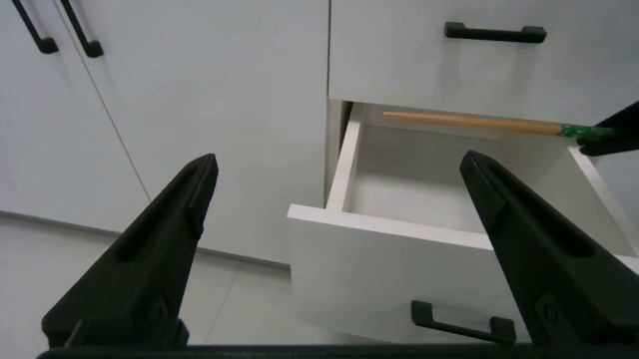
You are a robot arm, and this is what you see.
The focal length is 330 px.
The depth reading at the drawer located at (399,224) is 0.295 metres.
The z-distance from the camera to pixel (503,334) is 0.333 metres.
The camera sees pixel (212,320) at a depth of 0.742 metres.
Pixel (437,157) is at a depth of 0.630 metres.
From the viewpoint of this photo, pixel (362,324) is 0.422 metres away.
